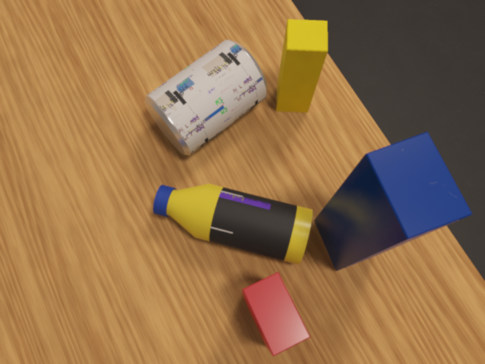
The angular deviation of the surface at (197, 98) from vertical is 73 degrees.
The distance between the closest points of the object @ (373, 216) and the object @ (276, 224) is 0.8cm.
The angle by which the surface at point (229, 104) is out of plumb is 35 degrees.
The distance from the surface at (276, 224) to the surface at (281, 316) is 9.0cm.
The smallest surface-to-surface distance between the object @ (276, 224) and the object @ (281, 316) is 1.9cm.
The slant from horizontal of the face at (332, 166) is 0 degrees.
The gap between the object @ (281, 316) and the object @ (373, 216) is 6.3cm.
